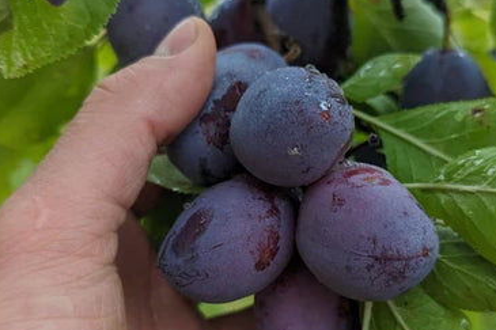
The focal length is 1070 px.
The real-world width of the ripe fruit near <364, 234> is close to 3cm.
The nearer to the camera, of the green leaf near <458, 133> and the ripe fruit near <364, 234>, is the ripe fruit.
